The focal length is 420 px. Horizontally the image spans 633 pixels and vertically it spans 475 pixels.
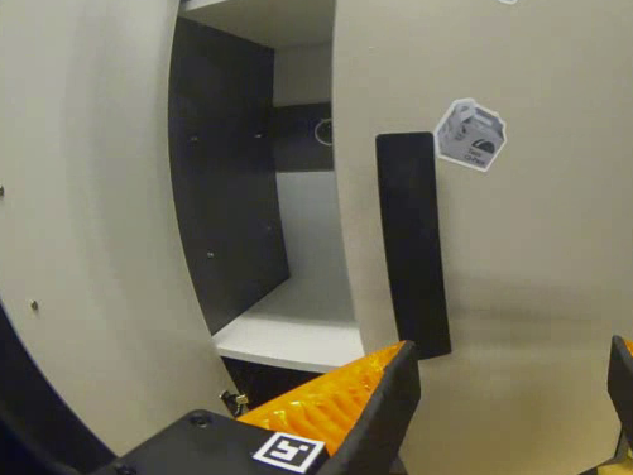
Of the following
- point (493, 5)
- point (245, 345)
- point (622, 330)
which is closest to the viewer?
point (493, 5)

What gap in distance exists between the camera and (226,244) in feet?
1.81

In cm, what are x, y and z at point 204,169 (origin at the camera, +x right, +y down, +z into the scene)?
(-14.8, -8.6, 49.5)

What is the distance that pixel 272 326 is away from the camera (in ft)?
1.76

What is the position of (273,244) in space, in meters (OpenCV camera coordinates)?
(-0.072, 0.014, 0.662)

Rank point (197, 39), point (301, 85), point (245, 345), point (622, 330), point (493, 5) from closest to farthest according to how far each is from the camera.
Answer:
1. point (493, 5)
2. point (622, 330)
3. point (197, 39)
4. point (245, 345)
5. point (301, 85)

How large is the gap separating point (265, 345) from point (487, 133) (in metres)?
0.39

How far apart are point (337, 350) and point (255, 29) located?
1.483ft

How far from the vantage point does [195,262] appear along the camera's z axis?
48.5 centimetres

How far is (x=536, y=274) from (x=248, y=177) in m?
0.43

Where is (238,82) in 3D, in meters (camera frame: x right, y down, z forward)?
(-0.128, -0.228, 0.526)

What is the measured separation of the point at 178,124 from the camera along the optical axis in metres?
0.44

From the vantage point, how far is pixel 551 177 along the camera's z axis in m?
0.24

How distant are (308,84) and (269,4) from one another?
9.37 inches

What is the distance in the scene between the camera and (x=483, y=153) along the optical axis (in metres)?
0.24

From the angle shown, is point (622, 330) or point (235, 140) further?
point (235, 140)

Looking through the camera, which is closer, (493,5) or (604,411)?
(493,5)

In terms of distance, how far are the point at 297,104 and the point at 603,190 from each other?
49.3 cm

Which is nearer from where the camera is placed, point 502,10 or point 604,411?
point 502,10

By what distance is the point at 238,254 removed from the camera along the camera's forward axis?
578 millimetres

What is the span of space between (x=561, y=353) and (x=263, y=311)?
41.0 centimetres

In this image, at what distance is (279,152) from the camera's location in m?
0.64

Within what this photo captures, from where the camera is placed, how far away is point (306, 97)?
0.61 metres
